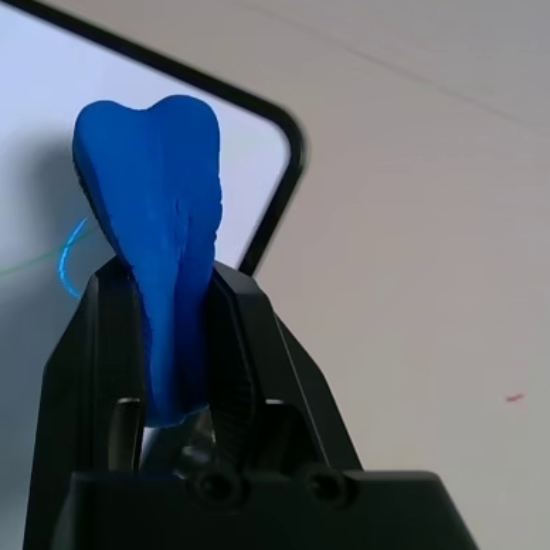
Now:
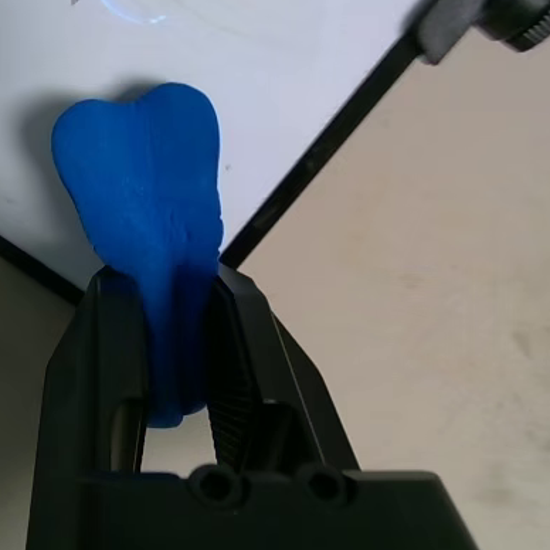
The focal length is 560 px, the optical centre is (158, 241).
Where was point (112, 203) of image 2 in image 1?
moved
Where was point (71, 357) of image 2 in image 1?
on the gripper
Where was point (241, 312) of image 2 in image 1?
on the gripper
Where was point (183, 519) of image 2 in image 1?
on the gripper
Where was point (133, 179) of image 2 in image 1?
moved
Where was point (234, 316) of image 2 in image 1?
on the gripper
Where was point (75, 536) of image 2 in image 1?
on the gripper
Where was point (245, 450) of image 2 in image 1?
on the gripper
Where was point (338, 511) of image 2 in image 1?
on the gripper
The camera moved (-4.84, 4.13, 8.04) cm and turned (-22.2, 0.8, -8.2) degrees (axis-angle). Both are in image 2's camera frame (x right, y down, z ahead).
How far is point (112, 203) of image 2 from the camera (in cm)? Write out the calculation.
In image 1: it moved, so can't triangulate
Depth ≈ 11.3 cm
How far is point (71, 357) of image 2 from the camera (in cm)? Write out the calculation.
In image 1: it moves with the camera, so can't triangulate
Depth ≈ 9.2 cm
